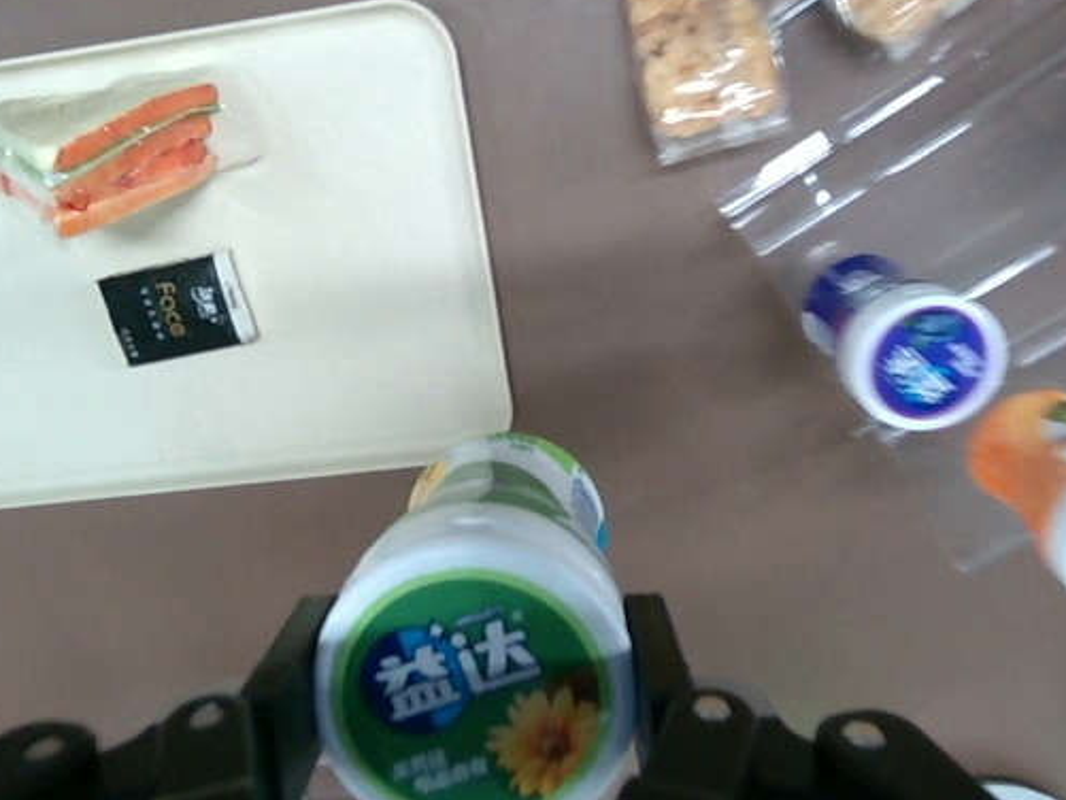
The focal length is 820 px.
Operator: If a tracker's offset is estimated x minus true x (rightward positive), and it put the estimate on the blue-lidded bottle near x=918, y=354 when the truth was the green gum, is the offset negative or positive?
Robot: positive
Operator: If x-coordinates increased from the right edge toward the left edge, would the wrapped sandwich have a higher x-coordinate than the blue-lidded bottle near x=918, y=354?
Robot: yes
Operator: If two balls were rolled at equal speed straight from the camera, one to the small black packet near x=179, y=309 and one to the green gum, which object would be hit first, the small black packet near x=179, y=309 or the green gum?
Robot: the green gum
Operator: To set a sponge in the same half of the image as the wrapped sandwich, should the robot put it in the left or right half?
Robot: left
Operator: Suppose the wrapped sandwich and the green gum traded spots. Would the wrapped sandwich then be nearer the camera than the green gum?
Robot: yes
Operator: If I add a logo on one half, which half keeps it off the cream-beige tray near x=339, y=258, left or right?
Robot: right
